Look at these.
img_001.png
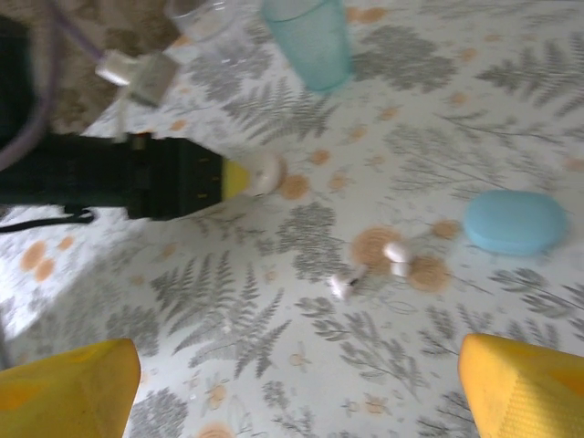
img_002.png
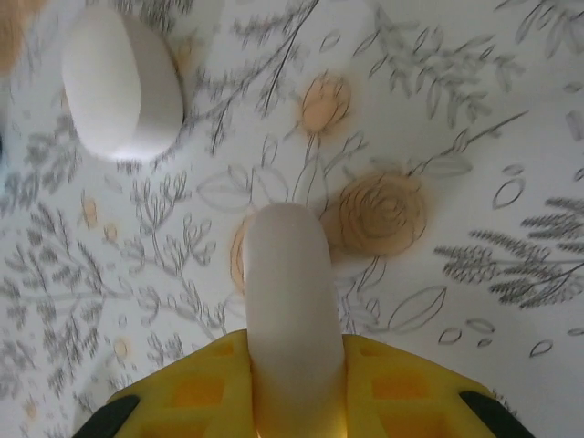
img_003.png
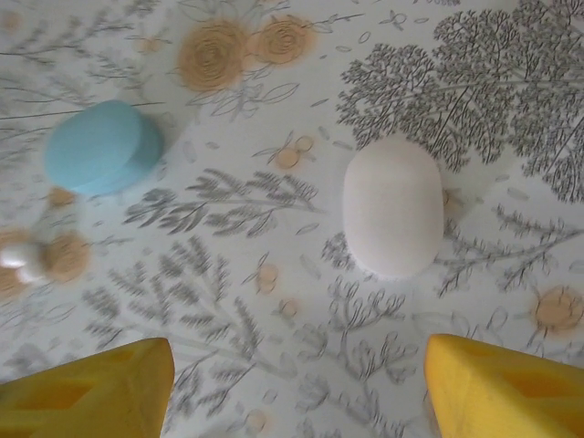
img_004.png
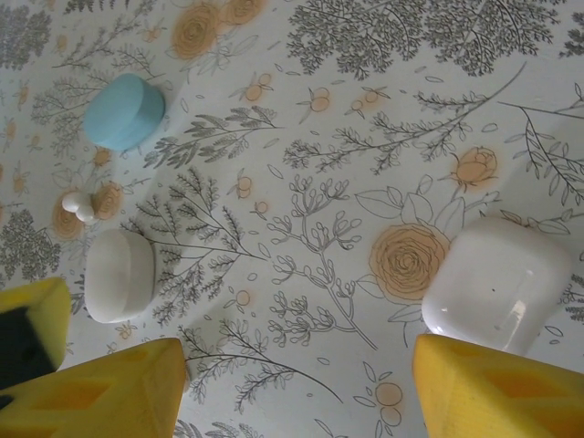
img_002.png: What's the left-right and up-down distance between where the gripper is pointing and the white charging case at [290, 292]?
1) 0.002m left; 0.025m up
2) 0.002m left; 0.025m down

1

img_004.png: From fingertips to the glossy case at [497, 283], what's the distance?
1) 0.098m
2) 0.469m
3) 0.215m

1

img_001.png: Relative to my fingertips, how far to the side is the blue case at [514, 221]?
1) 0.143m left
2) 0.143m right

2

